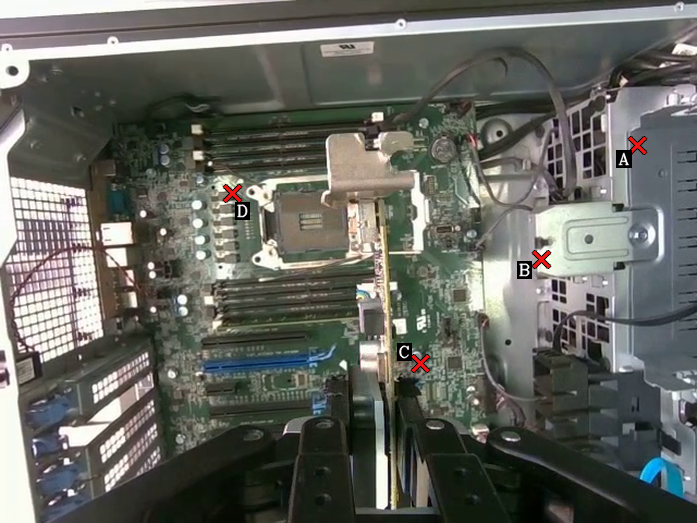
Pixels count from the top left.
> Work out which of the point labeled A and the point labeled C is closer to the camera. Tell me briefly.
The point labeled A.
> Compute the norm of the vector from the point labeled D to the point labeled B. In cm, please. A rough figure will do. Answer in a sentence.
It comes to 24 cm.
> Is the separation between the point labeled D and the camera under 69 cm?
yes
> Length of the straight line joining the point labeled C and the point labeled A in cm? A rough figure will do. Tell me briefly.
Roughly 23 cm.
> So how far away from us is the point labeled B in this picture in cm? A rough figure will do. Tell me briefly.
Roughly 29 cm.
